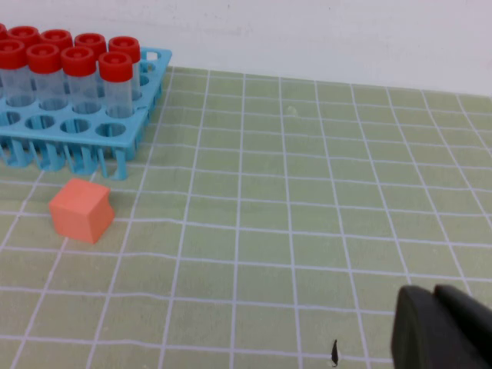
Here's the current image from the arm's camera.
Q1. Tell me if the test tube at (115, 64) would slide into a 50 mm opening without touching the sides. True or false?
A1. True

Q2. Actual length of the test tube at (115, 64), please. Answer in millimetres.
A2. Physically, the test tube at (115, 64) is about 59 mm in length.

Q3. How far away does the test tube at (115, 64) sit from the point where this was shot in millimetres?
A3. Measured from the camera, the test tube at (115, 64) is 405 mm away.

